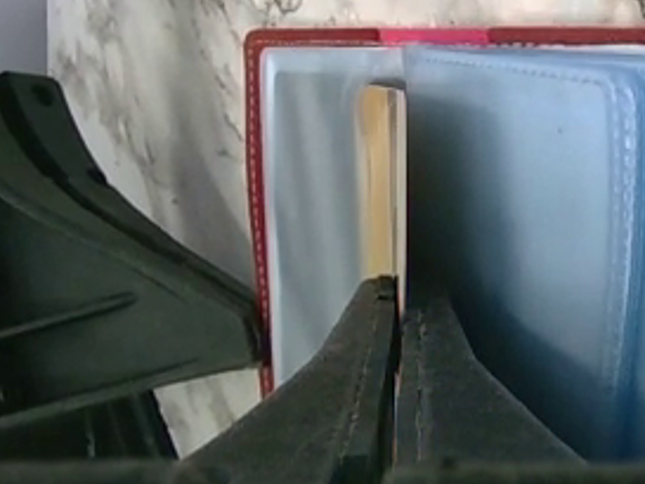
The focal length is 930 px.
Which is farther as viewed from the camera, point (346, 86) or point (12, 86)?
point (12, 86)

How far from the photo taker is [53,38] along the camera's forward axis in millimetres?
601

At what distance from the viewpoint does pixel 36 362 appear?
0.855 feet

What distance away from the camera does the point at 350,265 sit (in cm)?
18.3

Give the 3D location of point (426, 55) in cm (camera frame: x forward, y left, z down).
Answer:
(14.6, -1.7, -3.0)

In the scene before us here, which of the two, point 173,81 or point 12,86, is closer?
point 12,86

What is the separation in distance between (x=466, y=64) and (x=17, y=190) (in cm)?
15.6

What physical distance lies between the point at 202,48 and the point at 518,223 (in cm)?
18.8

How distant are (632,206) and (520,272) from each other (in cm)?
2.7

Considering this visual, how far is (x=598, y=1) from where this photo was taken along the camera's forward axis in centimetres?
11.7

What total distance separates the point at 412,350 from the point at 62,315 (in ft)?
0.52

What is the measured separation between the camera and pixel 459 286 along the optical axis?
0.14m

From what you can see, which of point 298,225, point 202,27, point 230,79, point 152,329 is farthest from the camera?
point 202,27

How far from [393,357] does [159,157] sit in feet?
0.84

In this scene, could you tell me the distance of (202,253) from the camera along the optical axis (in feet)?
1.03

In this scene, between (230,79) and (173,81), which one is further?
(173,81)

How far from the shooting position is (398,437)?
89mm

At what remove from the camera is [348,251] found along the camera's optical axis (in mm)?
184

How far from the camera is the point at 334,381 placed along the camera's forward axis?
105 mm

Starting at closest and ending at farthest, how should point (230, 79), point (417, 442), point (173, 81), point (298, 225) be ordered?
point (417, 442), point (298, 225), point (230, 79), point (173, 81)

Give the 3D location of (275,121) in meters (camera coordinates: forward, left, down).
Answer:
(0.208, 0.010, -0.027)

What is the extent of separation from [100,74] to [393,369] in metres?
0.37

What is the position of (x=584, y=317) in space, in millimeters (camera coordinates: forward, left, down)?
(111, -32, 9)
